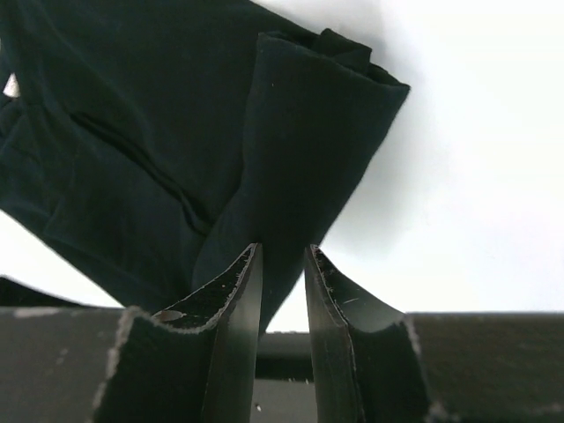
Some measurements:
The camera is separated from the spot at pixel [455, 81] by 0.15 m.
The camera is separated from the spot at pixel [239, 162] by 0.19 m.
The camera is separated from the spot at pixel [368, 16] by 0.16 m.
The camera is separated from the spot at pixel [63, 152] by 0.25 m.
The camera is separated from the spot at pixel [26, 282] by 0.37 m.
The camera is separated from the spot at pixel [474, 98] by 0.15 m.
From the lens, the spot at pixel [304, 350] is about 0.26 m away.
